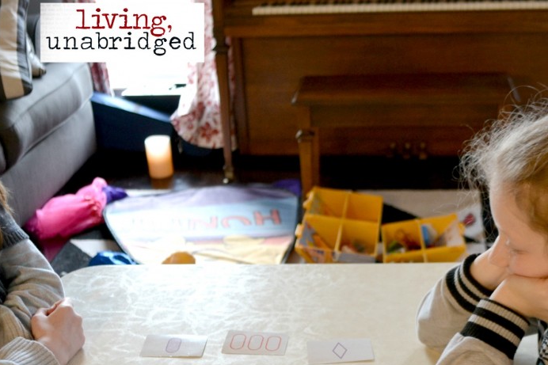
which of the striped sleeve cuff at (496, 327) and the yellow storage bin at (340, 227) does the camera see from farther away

The yellow storage bin is the more distant one.

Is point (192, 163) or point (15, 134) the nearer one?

Going with point (15, 134).

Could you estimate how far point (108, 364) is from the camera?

1.63 m from the camera.

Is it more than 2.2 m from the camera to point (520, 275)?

No.

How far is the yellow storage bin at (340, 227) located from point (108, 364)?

About 1.28 m.

